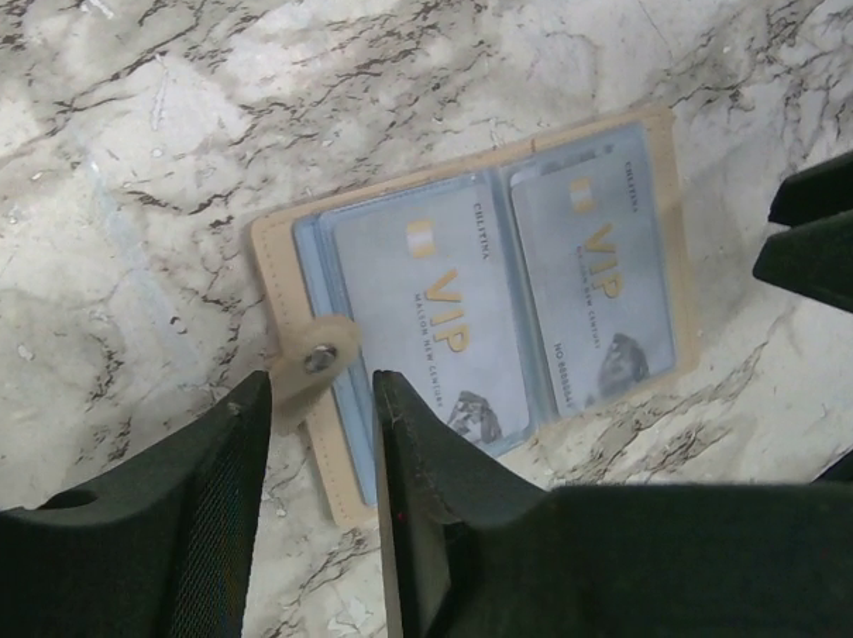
Would the grey credit card near (584,202) remain out ahead of the end effector after it moves 17 cm forward?
A. Yes B. No
Answer:
B
Camera view: the grey credit card near (584,202) left or right of the gripper?
A. left B. right
Answer:
B
